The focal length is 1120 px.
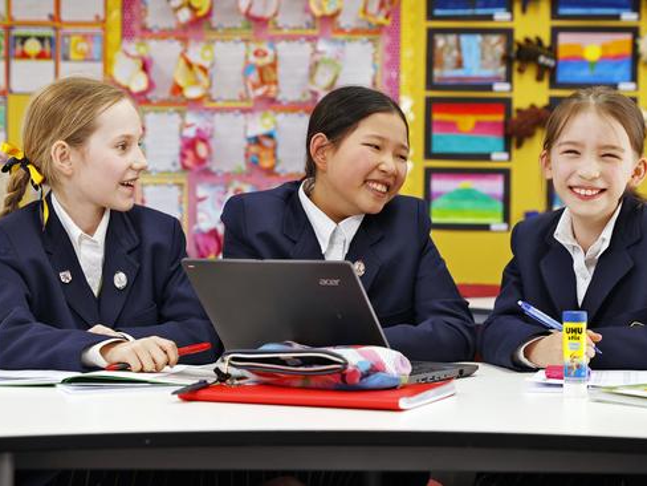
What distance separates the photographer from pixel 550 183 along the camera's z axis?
16.1ft

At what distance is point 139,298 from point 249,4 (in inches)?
117

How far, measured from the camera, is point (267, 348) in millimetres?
1694

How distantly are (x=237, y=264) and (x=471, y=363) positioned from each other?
0.63 m

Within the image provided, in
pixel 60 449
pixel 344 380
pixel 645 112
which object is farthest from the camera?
pixel 645 112

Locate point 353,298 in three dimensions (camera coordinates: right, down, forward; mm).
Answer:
(45, 83, 1701)

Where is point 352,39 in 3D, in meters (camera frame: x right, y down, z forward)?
(0.13, -0.91, 5.00)

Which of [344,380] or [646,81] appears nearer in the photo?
[344,380]

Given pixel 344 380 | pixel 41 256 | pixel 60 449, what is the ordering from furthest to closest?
pixel 41 256, pixel 344 380, pixel 60 449

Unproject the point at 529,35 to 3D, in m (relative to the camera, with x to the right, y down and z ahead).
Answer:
(0.90, -0.91, 4.89)

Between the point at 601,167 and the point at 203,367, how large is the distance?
0.88m

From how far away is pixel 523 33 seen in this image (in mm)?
4892

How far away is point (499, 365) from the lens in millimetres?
2109

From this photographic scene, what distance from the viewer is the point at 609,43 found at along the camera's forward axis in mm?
4878

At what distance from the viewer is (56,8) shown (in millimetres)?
5069

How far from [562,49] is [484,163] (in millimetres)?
603

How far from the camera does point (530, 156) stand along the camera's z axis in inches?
194

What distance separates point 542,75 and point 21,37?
7.64 ft

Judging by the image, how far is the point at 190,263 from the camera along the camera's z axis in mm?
1787

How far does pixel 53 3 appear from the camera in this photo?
5074mm

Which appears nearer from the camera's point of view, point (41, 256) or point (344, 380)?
point (344, 380)

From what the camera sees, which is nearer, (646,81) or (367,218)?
(367,218)

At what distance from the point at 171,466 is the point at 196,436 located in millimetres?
67
